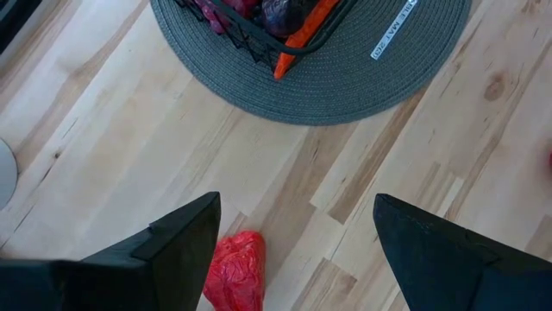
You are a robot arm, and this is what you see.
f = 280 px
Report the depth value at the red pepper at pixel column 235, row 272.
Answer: About 23.4 centimetres.
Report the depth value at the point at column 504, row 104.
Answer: About 31.0 centimetres.
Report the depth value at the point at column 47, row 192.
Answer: About 28.4 centimetres.
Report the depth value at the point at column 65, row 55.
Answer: About 29.4 centimetres.
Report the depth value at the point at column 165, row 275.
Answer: About 6.3 centimetres.
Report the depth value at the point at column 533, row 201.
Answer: About 30.4 centimetres.
